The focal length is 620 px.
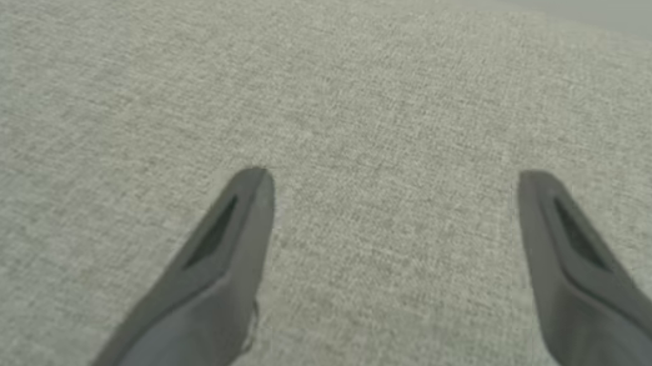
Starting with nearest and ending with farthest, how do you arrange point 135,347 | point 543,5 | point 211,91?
point 135,347 → point 211,91 → point 543,5

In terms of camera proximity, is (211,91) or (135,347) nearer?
(135,347)

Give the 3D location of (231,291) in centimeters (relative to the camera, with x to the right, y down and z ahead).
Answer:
(-1.2, 1.4, 8.5)

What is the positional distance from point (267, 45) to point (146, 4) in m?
0.049

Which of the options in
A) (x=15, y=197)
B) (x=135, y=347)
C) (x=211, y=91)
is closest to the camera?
(x=135, y=347)

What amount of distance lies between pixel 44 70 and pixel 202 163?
0.062 m

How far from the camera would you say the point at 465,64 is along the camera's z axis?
0.207 meters

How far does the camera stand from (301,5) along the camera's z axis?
0.230 metres

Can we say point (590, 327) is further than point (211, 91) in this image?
No

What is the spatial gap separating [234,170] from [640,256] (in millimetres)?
101

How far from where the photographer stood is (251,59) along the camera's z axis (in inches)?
7.64

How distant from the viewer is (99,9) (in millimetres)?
211

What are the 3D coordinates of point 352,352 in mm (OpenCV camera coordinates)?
(5, 33, 121)

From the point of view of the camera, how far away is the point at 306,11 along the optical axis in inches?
8.86

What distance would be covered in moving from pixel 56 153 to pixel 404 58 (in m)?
0.111

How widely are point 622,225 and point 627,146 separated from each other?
0.037m

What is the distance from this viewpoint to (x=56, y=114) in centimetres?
16.6

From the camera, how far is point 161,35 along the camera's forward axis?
0.200 meters

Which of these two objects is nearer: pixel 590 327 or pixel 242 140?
pixel 590 327

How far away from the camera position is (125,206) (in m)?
0.145

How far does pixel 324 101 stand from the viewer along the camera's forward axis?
180 mm

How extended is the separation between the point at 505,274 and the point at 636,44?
15.3 cm

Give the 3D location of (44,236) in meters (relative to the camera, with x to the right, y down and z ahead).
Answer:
(-0.060, 0.011, 0.137)
